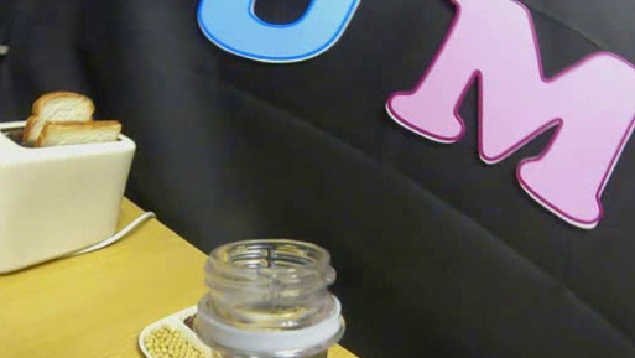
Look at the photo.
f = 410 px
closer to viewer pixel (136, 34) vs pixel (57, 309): pixel (57, 309)
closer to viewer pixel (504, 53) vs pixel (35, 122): pixel (35, 122)
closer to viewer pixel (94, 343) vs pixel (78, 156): pixel (94, 343)
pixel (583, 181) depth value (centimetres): 48.4
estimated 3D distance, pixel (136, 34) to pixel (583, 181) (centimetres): 79.5
